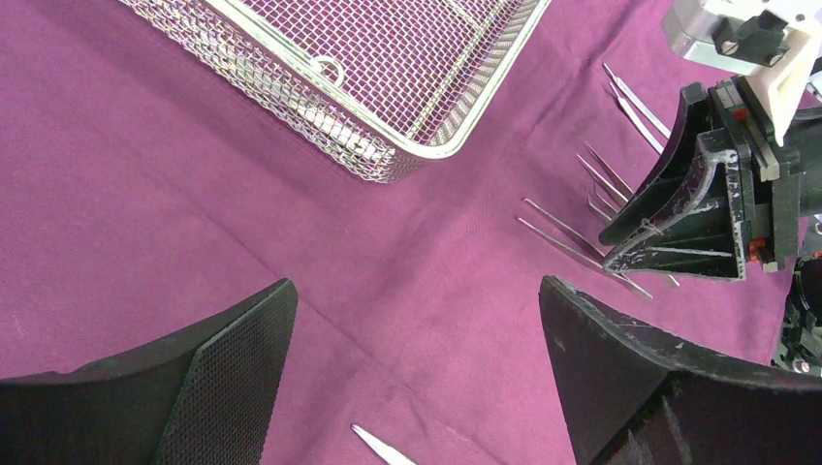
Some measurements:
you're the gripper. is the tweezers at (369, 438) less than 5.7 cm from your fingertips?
No.
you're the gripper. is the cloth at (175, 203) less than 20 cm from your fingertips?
Yes.
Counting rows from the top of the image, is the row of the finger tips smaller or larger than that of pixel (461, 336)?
Smaller.
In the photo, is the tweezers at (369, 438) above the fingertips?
No.
